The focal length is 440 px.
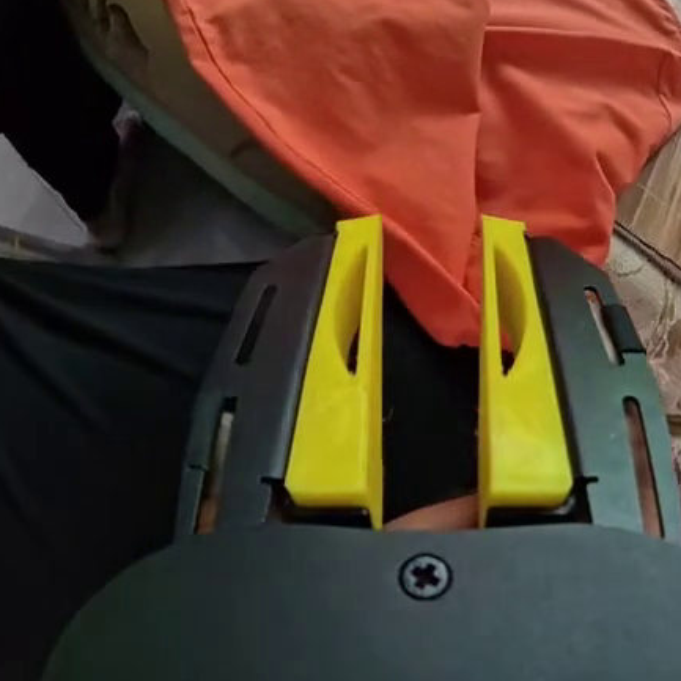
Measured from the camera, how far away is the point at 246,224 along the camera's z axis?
0.818 metres

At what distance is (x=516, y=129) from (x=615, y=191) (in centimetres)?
7.8

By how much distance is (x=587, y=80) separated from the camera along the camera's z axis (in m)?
0.242

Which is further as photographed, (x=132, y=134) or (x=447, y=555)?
(x=132, y=134)

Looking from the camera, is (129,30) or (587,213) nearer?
(587,213)

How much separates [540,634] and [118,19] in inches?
18.97

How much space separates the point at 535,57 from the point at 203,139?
0.970ft

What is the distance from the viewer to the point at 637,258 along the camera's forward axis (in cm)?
24.2

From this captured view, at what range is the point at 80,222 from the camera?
2.456ft

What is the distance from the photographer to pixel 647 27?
0.257 metres

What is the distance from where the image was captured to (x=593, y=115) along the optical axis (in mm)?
231

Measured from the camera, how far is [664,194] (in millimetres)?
247

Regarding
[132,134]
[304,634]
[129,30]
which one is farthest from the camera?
[132,134]

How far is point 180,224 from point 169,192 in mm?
70

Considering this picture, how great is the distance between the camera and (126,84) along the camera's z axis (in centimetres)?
39.8

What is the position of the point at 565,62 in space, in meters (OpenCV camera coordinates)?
(0.155, -0.193, 0.240)

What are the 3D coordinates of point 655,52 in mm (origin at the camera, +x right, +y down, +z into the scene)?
(245, -220, 237)

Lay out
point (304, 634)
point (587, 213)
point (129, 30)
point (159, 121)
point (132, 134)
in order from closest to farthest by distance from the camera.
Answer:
point (304, 634) → point (587, 213) → point (129, 30) → point (159, 121) → point (132, 134)

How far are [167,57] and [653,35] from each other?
0.431 m

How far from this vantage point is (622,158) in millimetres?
231

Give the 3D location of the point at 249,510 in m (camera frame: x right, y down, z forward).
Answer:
(-0.015, 0.027, 0.068)

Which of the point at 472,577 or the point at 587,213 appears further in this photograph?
the point at 587,213

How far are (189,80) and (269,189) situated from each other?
0.380ft
